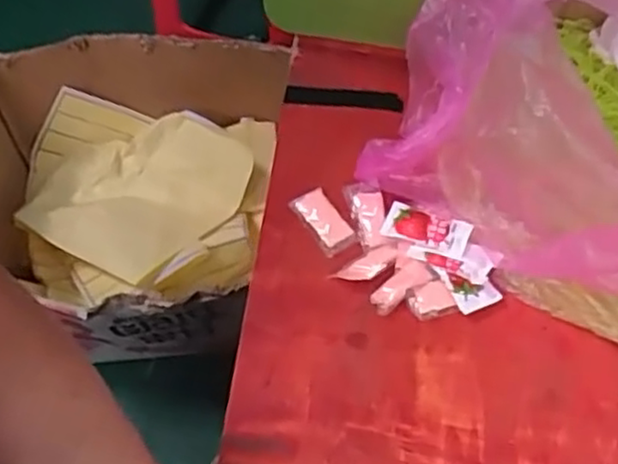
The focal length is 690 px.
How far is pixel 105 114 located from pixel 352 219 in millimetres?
889

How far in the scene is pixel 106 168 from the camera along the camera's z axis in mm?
1202

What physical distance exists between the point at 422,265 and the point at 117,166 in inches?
34.11

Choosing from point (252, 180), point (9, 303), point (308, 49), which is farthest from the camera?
point (252, 180)

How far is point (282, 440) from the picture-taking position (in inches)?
15.51

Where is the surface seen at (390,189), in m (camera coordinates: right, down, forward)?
(0.057, -0.029, 0.473)

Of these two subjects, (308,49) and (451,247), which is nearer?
(451,247)

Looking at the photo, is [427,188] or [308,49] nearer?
[427,188]

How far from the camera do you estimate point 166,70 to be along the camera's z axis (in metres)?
1.210

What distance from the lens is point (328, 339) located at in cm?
42.3

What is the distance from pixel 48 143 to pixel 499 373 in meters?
1.054

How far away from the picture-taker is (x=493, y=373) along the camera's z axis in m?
0.404

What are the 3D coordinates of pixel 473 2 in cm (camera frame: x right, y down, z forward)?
(9.9, -13.8, 40.1)

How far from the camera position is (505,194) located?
0.425 m

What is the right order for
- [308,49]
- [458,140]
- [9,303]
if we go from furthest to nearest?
[308,49] > [458,140] > [9,303]

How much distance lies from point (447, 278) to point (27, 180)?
99.1 centimetres

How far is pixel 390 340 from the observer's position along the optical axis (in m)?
0.420

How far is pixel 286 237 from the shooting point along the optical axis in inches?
18.46

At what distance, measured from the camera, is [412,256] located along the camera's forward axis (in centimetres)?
44.1

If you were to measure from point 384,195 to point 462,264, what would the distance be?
79mm

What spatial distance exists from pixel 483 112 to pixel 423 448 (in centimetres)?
19.9

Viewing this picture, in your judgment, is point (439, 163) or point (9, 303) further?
point (439, 163)

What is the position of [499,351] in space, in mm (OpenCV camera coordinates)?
(118, 74, 412)
